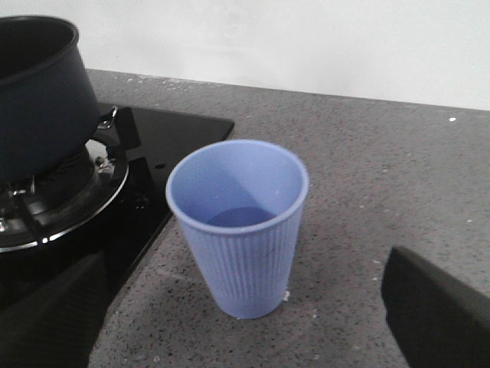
Prompt: From the camera's view, compared with the light blue ribbed cup, is the pot at (50, 114) right or left?
Response: left

Prompt: Which direction on screen, down or up, brings the light blue ribbed cup to the pot at (50, 114)?
Response: up

Prompt: Is the light blue ribbed cup narrower than a width of 50 mm?
Response: no

